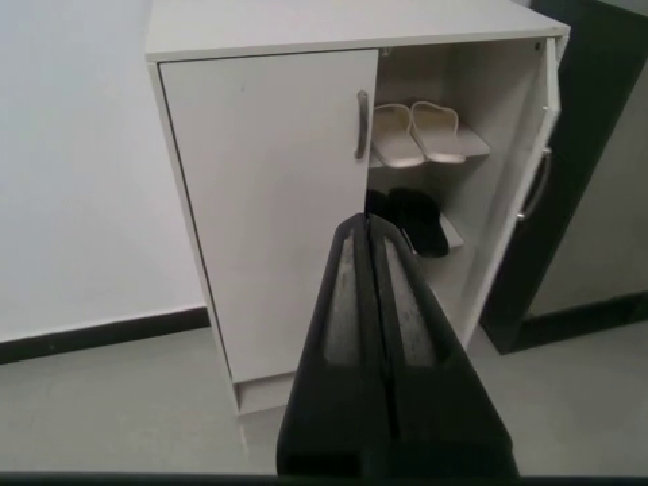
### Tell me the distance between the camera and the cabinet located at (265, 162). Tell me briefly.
Depth: 0.528m.

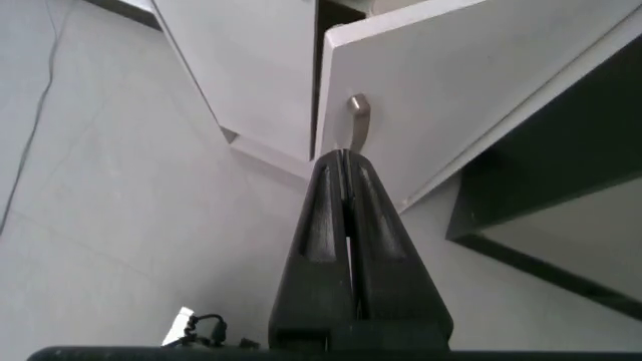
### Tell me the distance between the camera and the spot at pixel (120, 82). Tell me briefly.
Depth: 1.062m.

